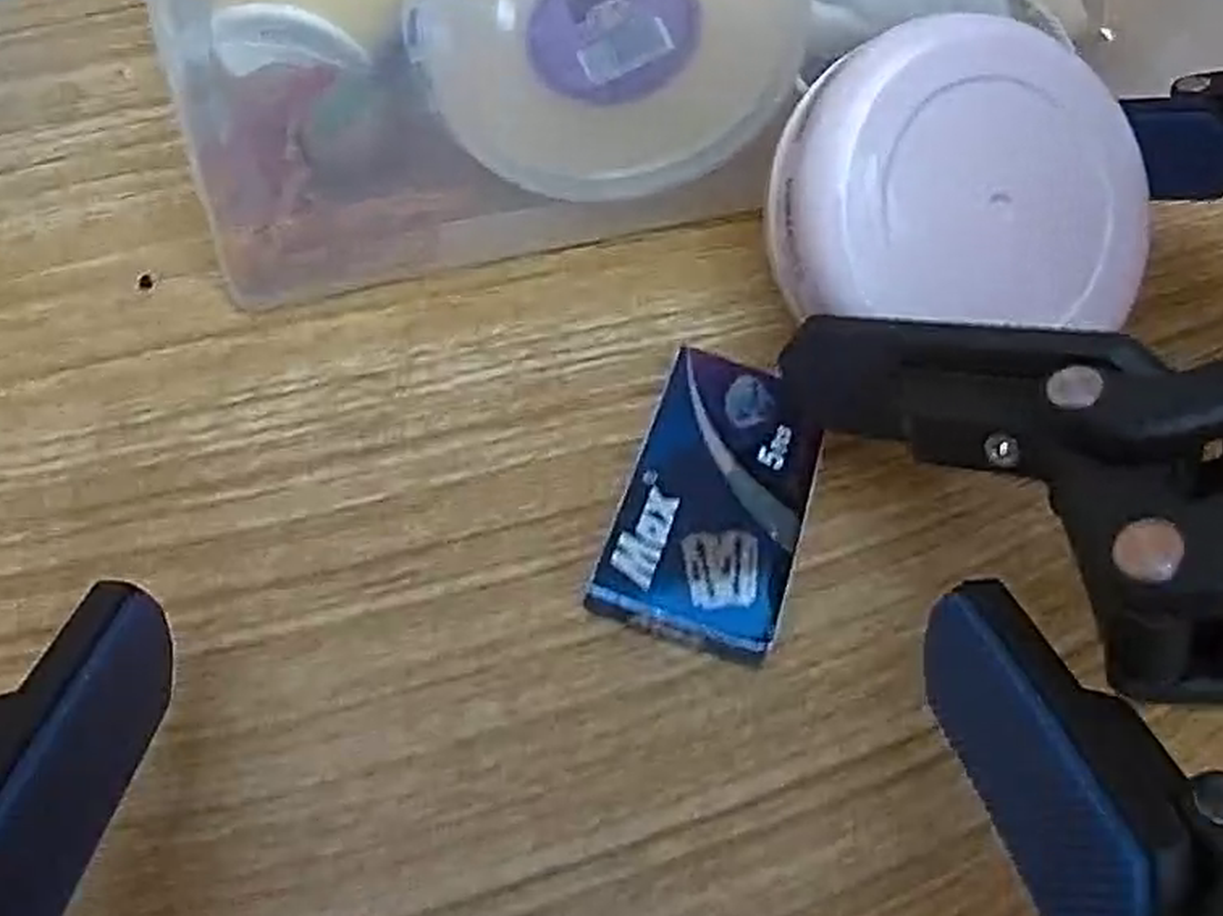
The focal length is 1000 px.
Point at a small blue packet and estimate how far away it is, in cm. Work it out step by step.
Location: (705, 511)
Edges: (631, 474), (801, 536)
Size in the image = √((801 − 631)² + (536 − 474)²) = 181 px
Real size ≈ 2.7 cm
Depth = focal length × real size / size in the image = 1000 × 2.7 / 181 = 14.9 cm
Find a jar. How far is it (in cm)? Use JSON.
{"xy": [955, 196], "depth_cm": 13.6}
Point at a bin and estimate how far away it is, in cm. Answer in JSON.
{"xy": [260, 180], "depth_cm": 14.2}
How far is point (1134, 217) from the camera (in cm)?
13.7
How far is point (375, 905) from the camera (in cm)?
10.8
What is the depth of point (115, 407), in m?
0.15
